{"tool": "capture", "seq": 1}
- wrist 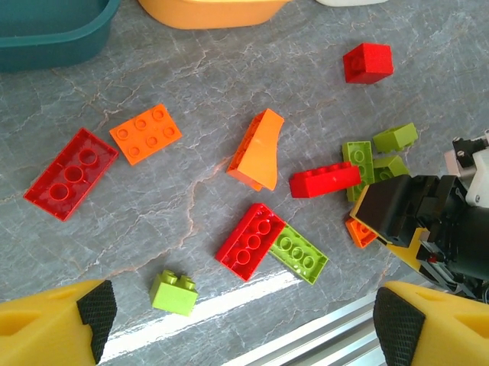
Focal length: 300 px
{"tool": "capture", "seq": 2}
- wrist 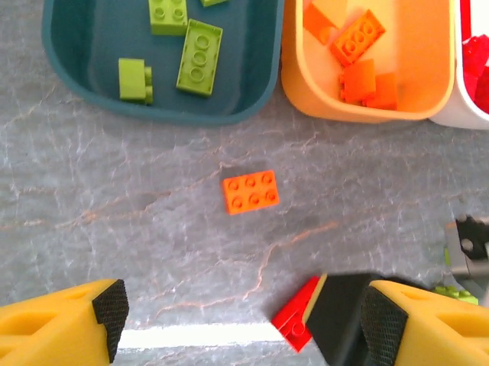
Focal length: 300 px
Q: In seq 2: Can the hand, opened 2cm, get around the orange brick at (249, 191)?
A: No
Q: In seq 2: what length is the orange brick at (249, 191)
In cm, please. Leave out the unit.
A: 5.0
